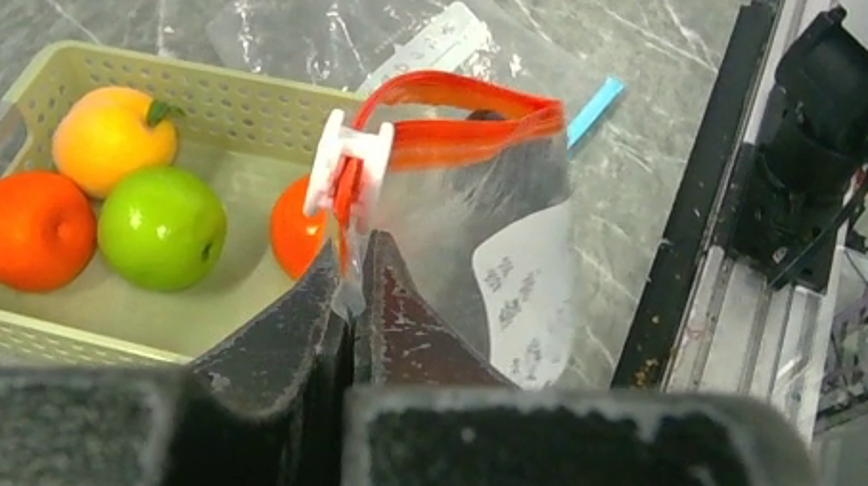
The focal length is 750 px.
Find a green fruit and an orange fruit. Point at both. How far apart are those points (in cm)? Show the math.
Green fruit: at (161, 228), depth ≈ 45.9 cm
Orange fruit: at (35, 222), depth ≈ 45.9 cm
Difference in the image plane ≈ 7.9 cm
Depth difference = 45.9 − 45.9 = 0.0 cm
Total distance = √(difference in the image plane² + depth difference²) = √(7.9² + 0.0²) = 7.9 cm
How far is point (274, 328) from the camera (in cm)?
9.0
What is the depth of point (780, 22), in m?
0.705
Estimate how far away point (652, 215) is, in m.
0.558
